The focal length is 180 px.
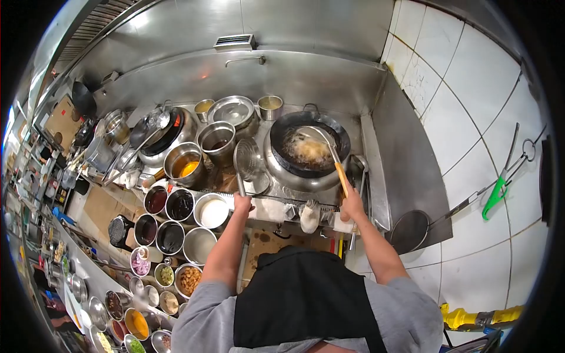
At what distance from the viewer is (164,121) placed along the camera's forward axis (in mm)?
1056

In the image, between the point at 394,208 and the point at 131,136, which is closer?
the point at 394,208

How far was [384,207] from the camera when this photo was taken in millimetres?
829

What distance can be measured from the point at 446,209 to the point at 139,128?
67.56 inches

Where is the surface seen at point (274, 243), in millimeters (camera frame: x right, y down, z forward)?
(-29, 525, 1435)

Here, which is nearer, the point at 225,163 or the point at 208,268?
the point at 208,268

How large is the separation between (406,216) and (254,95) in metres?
1.219

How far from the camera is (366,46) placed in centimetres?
80.7

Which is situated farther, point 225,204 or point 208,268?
point 225,204

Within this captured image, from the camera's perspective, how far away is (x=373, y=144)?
3.358 feet

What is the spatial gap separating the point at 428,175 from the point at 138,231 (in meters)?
1.371

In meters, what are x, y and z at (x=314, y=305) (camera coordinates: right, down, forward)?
(0.056, 0.194, 0.228)

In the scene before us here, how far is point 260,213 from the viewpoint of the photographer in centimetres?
85.3

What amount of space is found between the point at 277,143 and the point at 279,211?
0.342 m

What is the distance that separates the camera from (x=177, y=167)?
2.978 feet

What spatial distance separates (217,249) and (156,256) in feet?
1.546

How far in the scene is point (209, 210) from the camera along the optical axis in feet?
2.638

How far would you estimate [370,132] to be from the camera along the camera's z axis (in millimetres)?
1067

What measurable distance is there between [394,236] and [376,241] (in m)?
0.238

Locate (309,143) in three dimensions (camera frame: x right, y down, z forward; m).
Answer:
(0.166, -0.196, 0.943)

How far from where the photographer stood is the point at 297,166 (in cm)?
89.1

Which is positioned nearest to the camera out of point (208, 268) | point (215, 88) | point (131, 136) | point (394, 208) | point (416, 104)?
point (208, 268)

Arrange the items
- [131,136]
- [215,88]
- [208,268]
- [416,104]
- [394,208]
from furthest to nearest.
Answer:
[215,88] → [131,136] → [394,208] → [416,104] → [208,268]
